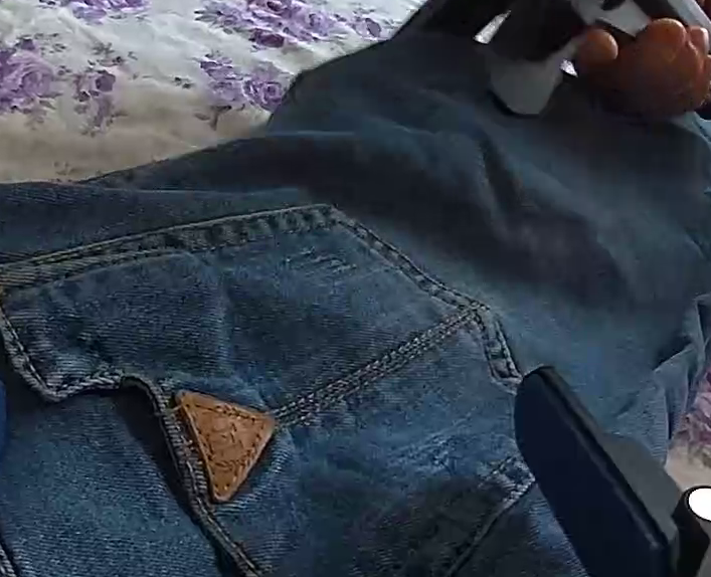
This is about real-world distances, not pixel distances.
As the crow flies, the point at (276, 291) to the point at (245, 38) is 7.4in.
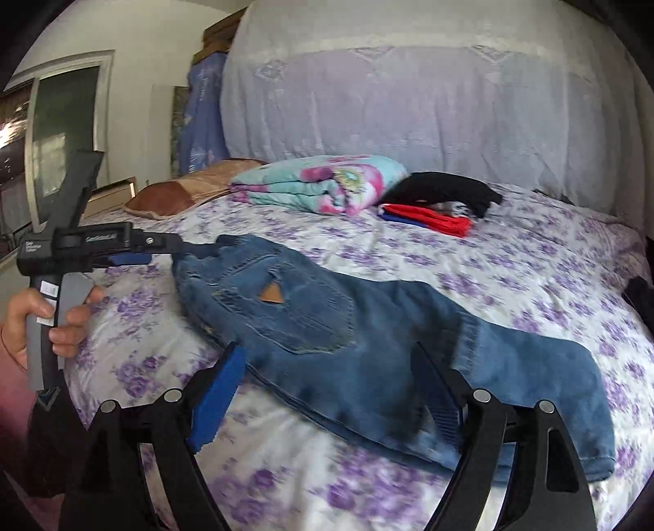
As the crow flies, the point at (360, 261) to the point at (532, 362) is 10.8in.
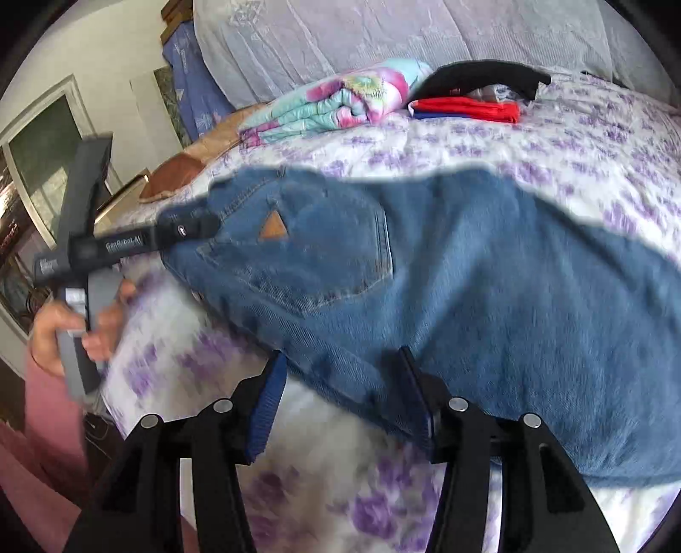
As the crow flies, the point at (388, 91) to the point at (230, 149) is 18.0in.
